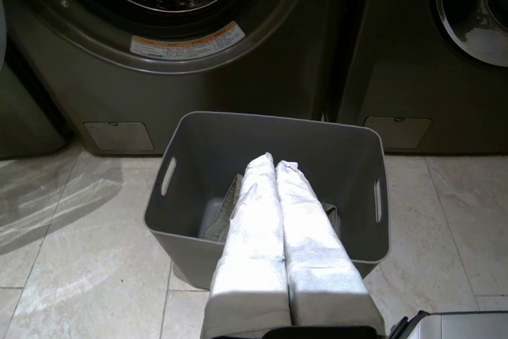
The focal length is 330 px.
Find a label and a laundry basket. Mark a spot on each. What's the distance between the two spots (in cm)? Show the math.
Label: at (174, 51), depth ≈ 67.2 cm
Laundry basket: at (220, 140), depth ≈ 66.3 cm
Gap across the image ≈ 20.9 cm
Depth gap = 67.2 - 66.3 = 0.9 cm
Total distance = √(gap across the image² + depth gap²) = √(20.9² + 0.9²) = 20.9 cm
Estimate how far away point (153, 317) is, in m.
0.69
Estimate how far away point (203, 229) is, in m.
0.78
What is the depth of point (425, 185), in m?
0.85
